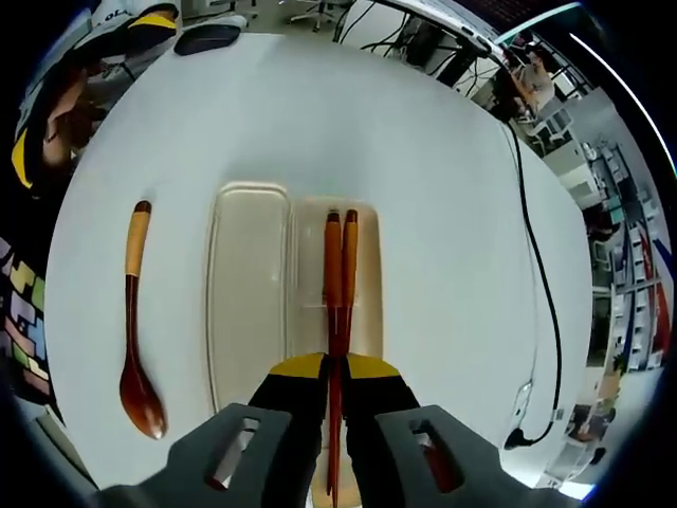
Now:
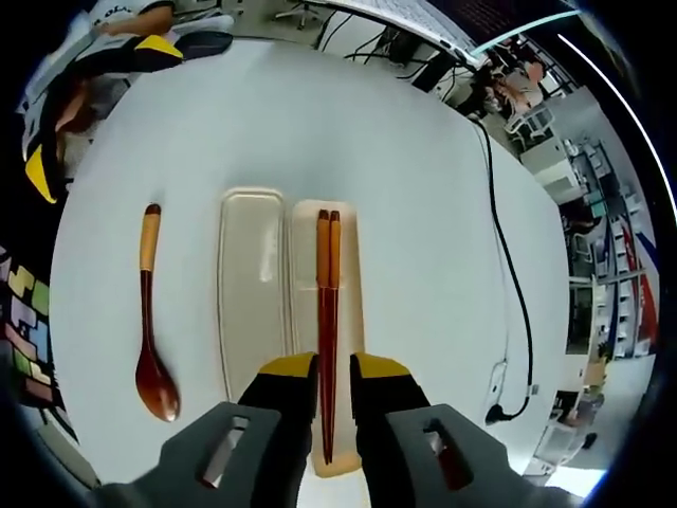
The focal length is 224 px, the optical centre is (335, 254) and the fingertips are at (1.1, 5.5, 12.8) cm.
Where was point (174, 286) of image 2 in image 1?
[161, 292]
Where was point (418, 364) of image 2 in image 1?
[431, 381]
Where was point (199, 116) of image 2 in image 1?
[199, 107]
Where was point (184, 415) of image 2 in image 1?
[171, 432]
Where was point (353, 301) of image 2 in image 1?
[371, 309]
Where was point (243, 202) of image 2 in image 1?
[242, 198]
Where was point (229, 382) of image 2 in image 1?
[218, 401]
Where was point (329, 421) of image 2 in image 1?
[334, 452]
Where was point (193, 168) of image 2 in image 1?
[188, 161]
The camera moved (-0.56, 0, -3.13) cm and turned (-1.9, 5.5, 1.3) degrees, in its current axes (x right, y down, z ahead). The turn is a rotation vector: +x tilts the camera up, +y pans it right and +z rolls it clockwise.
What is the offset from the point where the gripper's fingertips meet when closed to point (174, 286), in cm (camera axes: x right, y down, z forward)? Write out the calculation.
Match in image 1: (161, 292)
Lens distortion: too large to triangulate
Depth ≈ 13.8 cm
Right of the camera ≈ -12.5 cm
Down from the camera ≈ 2.5 cm
Offset = (right, down, depth) − fingertips = (-12.5, 2.5, 13.8) − (1.1, 5.5, 12.8) = (-13.6, -3.0, 1.0) cm
Between the fingers? no
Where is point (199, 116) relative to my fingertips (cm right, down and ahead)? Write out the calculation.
Match in image 1: (199, 107)
Lens distortion: too large to triangulate
Depth ≈ 16.5 cm
Right of the camera ≈ -14.0 cm
Down from the camera ≈ -14.1 cm
Offset = (right, down, depth) − fingertips = (-14.0, -14.1, 16.5) − (1.1, 5.5, 12.8) = (-15.1, -19.6, 3.7) cm
Between the fingers? no
